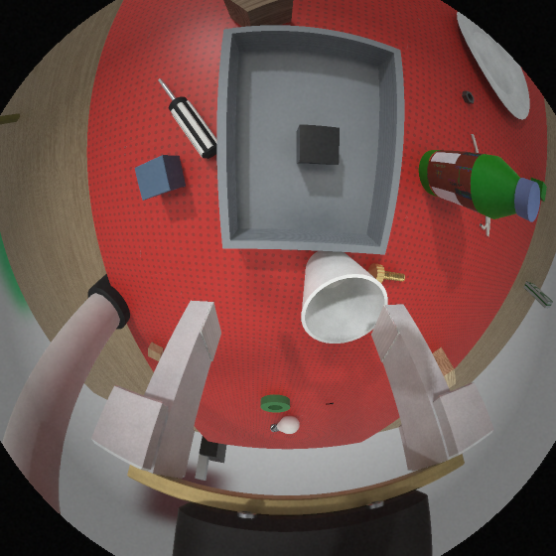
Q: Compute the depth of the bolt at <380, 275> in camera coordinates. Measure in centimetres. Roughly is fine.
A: 20 centimeters
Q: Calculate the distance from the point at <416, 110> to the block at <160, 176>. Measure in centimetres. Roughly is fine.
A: 26 centimeters
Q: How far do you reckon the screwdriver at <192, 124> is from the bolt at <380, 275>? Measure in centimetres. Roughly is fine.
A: 24 centimeters
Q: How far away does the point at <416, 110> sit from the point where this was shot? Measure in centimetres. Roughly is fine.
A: 12 centimeters
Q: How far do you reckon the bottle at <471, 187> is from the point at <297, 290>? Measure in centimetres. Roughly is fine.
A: 21 centimeters
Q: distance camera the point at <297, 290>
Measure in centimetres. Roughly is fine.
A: 24 centimeters
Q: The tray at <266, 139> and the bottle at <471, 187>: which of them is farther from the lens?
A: the tray
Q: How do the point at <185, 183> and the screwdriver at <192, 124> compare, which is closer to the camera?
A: the screwdriver at <192, 124>
